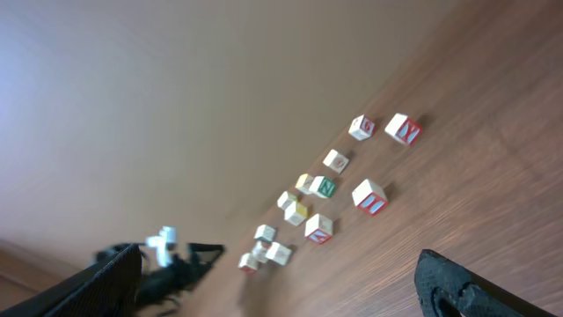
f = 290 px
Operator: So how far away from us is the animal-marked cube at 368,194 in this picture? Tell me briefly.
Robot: The depth is 35.5 centimeters.
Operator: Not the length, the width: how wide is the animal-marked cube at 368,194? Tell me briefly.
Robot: roughly 4.0 centimeters
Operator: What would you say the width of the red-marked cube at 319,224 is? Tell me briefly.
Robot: Approximately 4.4 centimeters.
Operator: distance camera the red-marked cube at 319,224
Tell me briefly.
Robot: About 42.6 centimeters from the camera.
